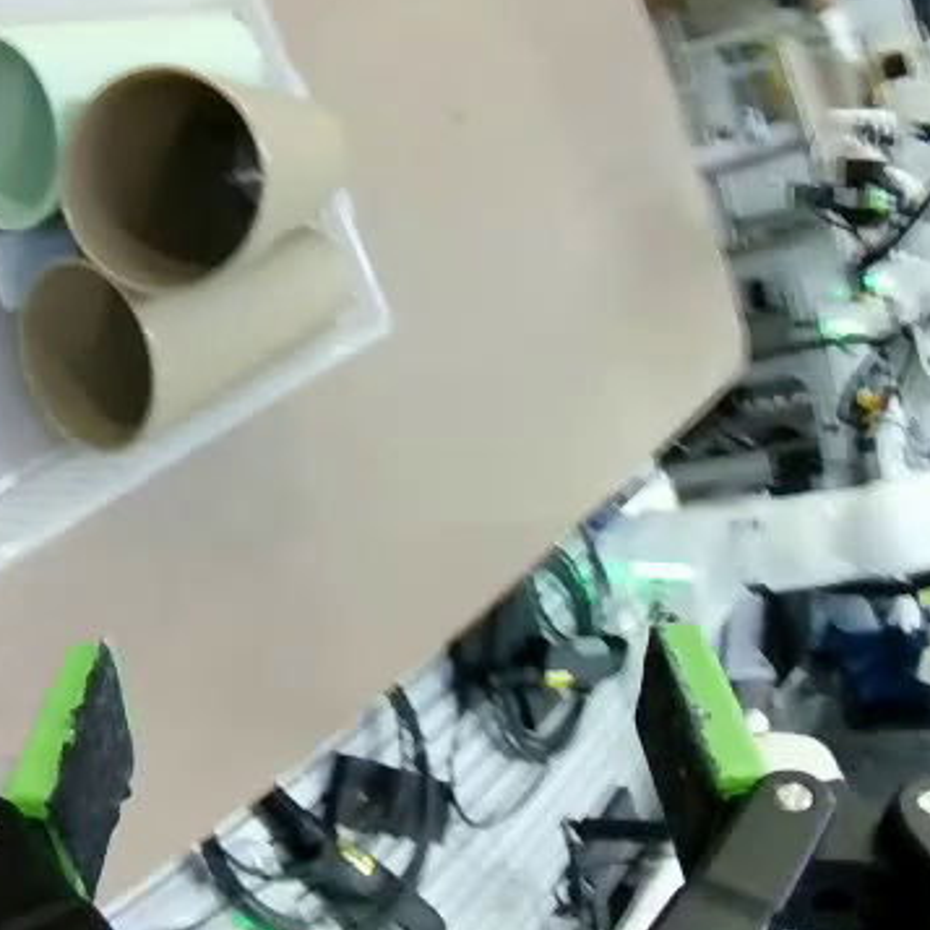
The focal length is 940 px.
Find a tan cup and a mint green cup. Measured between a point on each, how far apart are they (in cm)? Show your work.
Tan cup: pixel (115, 366), depth ≈ 43.3 cm
Mint green cup: pixel (11, 92), depth ≈ 39.1 cm
Offset in the image plane ≈ 12.9 cm
Depth offset = 43.3 - 39.1 = 4.2 cm
Straight-line distance = √(offset in the image plane² + depth offset²) = √(12.9² + 4.2²) = 13.6 cm
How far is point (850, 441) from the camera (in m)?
2.43
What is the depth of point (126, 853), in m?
0.39
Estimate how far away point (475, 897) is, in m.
0.78
